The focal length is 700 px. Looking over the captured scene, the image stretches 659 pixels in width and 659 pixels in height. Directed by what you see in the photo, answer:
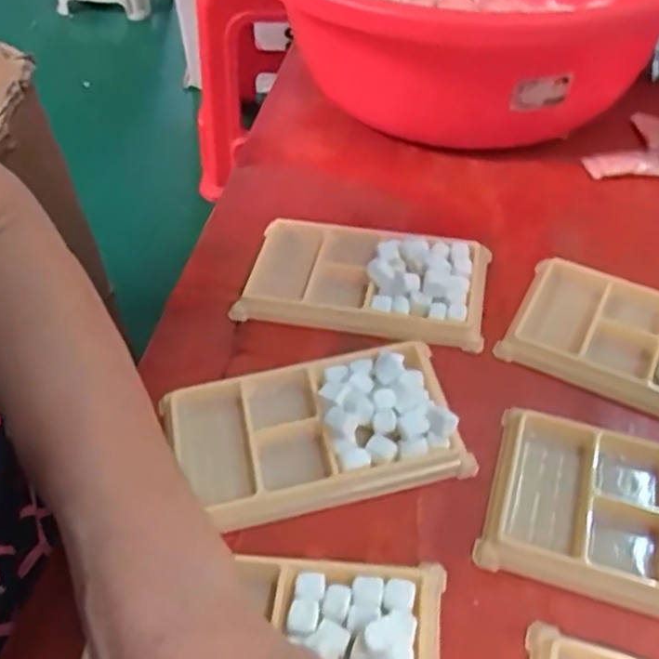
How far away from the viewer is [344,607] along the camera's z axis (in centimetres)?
27.7

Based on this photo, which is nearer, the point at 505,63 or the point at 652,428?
the point at 652,428

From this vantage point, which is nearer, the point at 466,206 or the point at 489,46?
the point at 489,46

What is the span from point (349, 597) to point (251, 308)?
16.9 cm

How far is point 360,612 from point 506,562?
6.5cm

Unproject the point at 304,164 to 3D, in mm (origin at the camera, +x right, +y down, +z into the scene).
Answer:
(-18, -117, 490)

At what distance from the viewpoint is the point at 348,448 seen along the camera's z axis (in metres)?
0.323

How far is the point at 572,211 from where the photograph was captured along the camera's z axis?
0.432 metres

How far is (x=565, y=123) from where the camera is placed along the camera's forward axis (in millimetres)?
445

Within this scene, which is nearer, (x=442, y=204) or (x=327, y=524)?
(x=327, y=524)

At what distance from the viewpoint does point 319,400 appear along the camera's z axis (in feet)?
1.103

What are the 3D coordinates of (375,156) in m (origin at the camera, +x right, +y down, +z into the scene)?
(0.033, -0.124, 0.493)

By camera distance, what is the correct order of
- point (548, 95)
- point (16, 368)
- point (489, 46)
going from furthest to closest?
point (548, 95) → point (489, 46) → point (16, 368)

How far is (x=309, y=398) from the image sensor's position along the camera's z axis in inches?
13.55

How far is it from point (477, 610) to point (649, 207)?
27.8 centimetres

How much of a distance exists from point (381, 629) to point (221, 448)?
0.132 meters

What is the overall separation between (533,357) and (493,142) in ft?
0.556

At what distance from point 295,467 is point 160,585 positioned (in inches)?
4.48

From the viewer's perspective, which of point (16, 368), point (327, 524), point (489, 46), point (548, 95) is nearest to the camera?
point (16, 368)

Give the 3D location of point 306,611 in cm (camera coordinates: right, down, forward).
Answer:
(-0.9, 10.9, 27.8)

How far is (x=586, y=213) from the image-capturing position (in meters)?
0.431

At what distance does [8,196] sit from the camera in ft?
1.024

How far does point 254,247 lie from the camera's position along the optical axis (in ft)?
1.442
